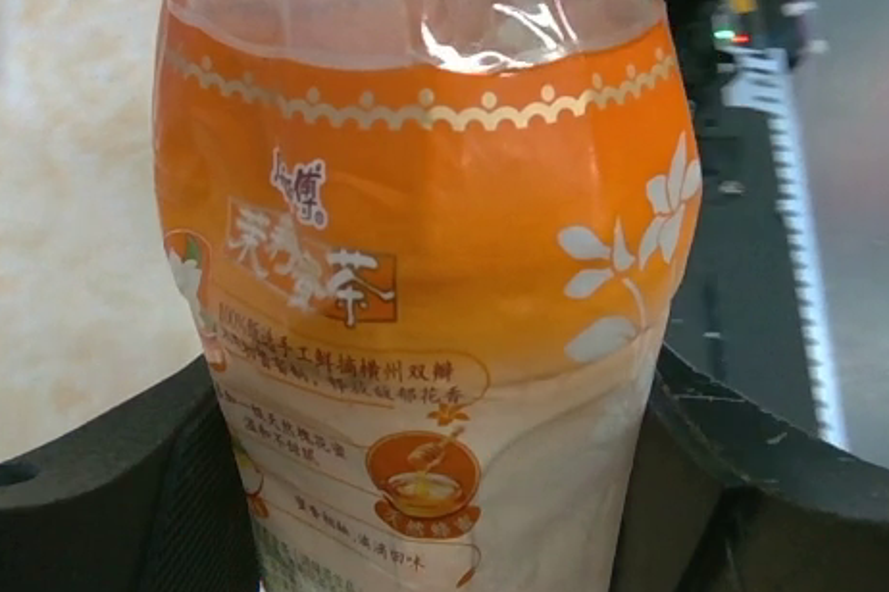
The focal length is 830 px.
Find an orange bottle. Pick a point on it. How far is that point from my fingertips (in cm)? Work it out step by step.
Where the fingertips would meet: at (438, 319), depth: about 14.9 cm
Orange bottle: at (428, 172), depth: about 7.0 cm
Ahead = object depth - fingertip depth = 7.0 - 14.9 = -7.9 cm
Right of the fingertips: about -0.1 cm
Down from the fingertips: about -2.3 cm
Total distance = sqrt(ahead^2 + right^2 + down^2) = sqrt((-7.9)^2 + (-0.1)^2 + (-2.3)^2) = 8.2 cm
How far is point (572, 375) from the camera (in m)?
0.081
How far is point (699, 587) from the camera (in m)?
0.086
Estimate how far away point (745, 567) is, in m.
0.073
